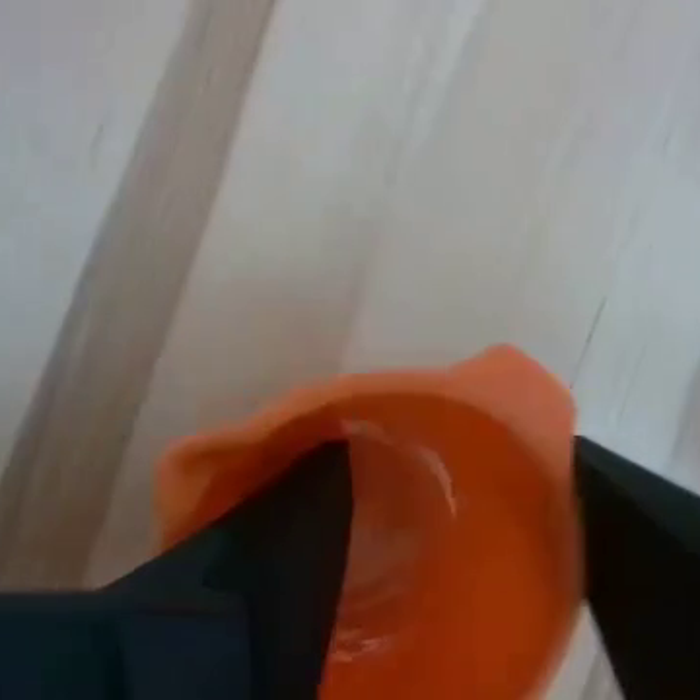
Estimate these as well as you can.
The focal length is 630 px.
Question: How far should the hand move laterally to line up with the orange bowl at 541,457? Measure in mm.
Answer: Right: 12 mm

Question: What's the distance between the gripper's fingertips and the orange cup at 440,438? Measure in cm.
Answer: 1.3 cm

